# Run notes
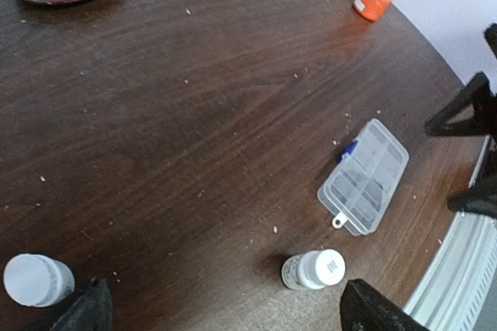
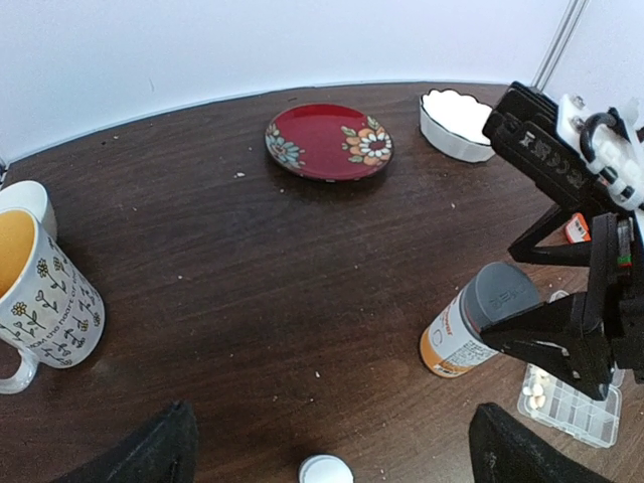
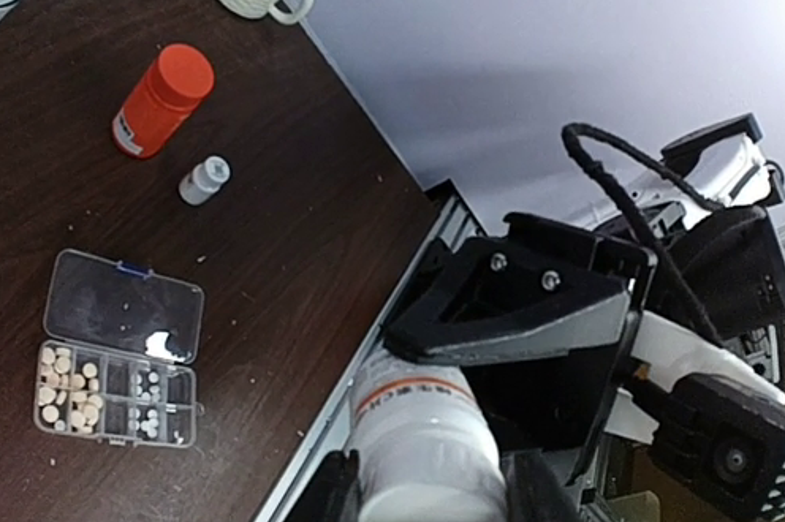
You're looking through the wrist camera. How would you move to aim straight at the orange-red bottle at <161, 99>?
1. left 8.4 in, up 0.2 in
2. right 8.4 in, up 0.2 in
1
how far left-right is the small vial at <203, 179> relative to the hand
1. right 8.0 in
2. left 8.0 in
2
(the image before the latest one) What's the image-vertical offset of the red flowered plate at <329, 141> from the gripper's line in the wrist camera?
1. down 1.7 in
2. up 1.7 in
2
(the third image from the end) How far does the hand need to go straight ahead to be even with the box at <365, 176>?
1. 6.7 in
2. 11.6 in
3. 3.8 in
1
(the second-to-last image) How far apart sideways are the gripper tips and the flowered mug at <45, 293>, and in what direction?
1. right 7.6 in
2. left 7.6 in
2
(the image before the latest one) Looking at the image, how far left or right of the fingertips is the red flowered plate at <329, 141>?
left 0.3 in
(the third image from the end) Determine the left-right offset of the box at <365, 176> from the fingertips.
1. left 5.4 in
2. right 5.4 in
2
